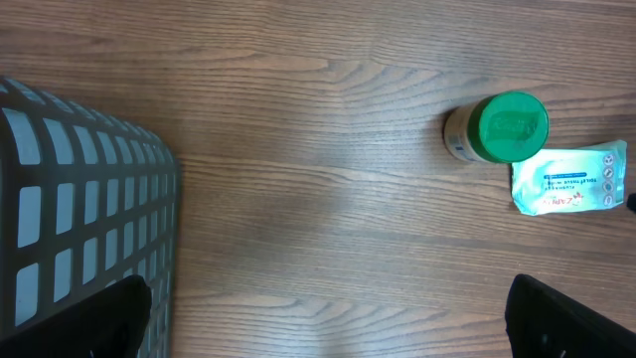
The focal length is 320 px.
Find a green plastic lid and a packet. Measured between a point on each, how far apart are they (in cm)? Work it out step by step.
Green plastic lid: pixel (509, 122), depth ~ 29.3 cm
Packet: pixel (568, 179), depth ~ 37.0 cm
Offset across the image ~ 12.7 cm
Depth offset = 37.0 - 29.3 = 7.7 cm
Straight-line distance = sqrt(offset across the image**2 + depth offset**2) = sqrt(12.7**2 + 7.7**2) = 14.9 cm
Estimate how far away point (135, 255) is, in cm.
25.3
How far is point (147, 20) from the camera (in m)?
0.37
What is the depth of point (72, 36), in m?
0.37
